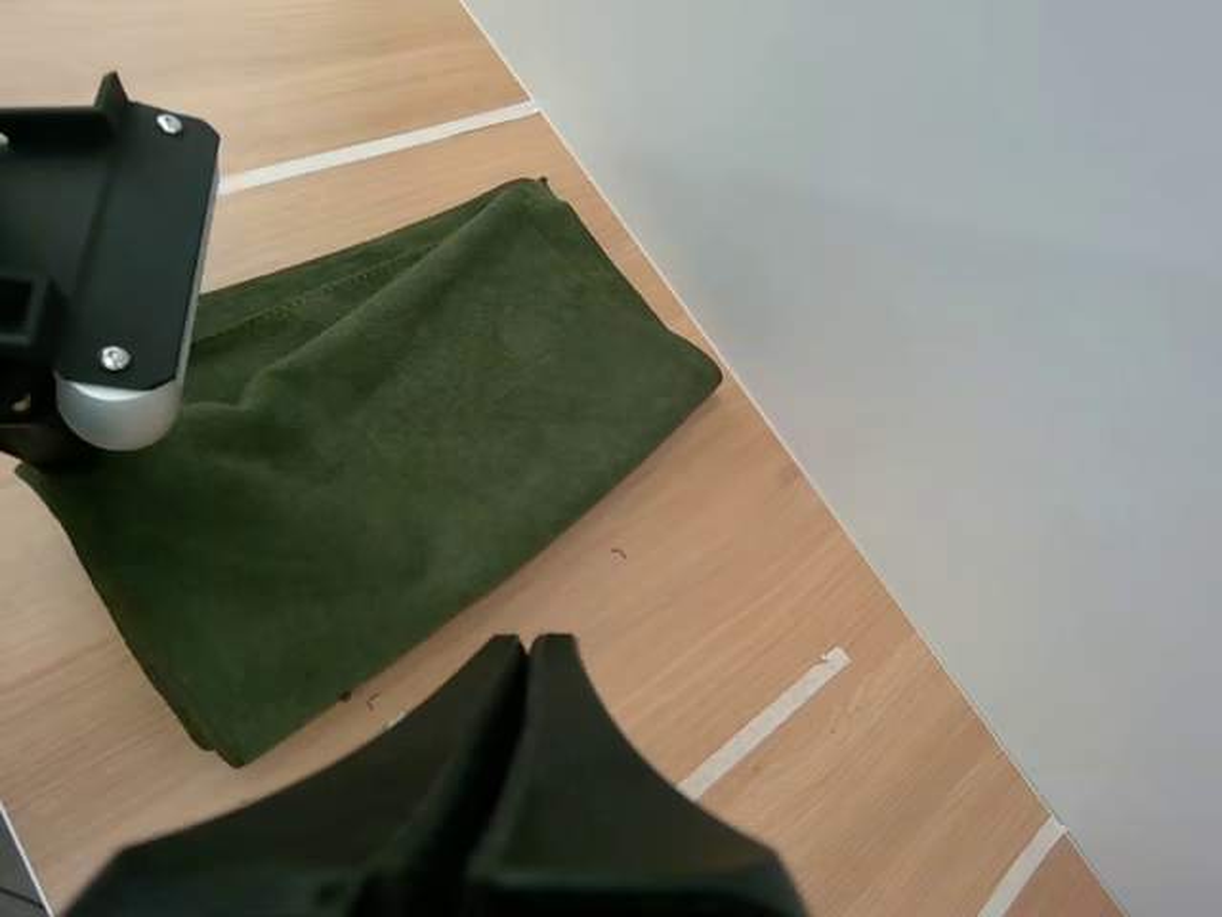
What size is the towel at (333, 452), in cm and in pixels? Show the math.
True size: about 35.5 cm
Opposite edges: (113, 617), (603, 251)
Size in pixels = sqrt((603 - 113)^2 + (617 - 251)^2) = 612 px
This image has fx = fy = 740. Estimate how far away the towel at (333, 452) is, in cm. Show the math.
Distance = focal length * true size / size in pixels = 740 * 35.5 / 612 = 42.9 cm
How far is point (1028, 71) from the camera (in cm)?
28.9
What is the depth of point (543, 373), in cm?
45.4
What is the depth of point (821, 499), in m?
0.501
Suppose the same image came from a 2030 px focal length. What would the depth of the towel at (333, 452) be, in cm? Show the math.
Distance = focal length * true size / size in pixels = 2030 * 35.5 / 612 = 117.8 cm
